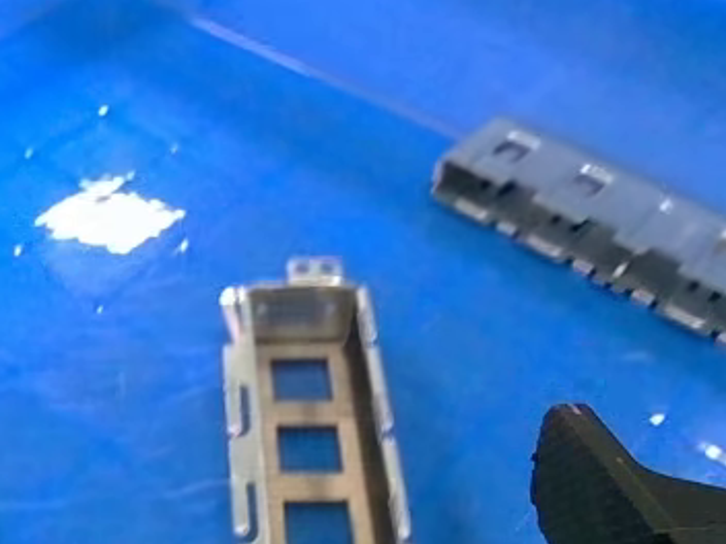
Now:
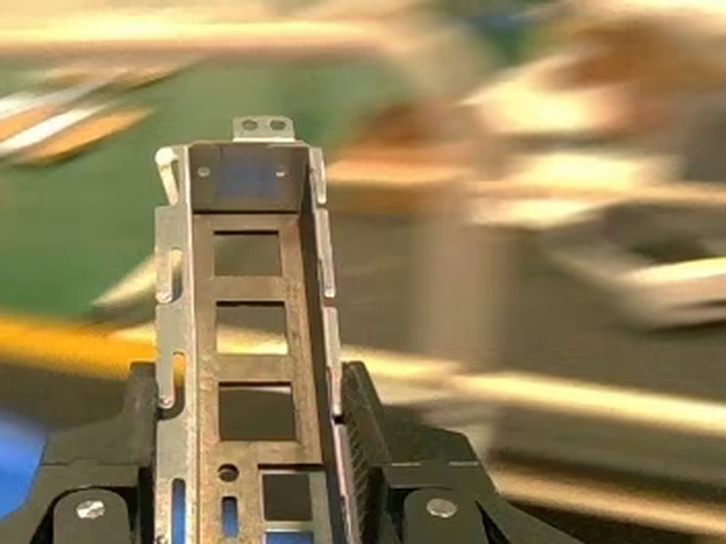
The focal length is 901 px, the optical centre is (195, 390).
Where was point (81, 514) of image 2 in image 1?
on the gripper
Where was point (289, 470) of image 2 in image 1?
moved
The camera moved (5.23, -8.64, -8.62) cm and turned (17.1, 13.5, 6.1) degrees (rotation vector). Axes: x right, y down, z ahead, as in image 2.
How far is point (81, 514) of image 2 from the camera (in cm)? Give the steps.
Match in image 1: it moves with the camera, so can't triangulate
Depth by eye ≈ 11.9 cm
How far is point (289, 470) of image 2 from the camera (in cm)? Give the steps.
Match in image 1: it moved, so can't triangulate
Depth by eye ≈ 15.3 cm
